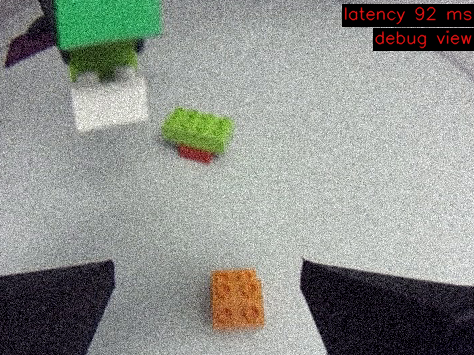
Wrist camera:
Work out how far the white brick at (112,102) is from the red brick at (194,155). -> 189 mm
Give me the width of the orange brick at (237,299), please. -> 31 mm
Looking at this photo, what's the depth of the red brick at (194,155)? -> 304 mm
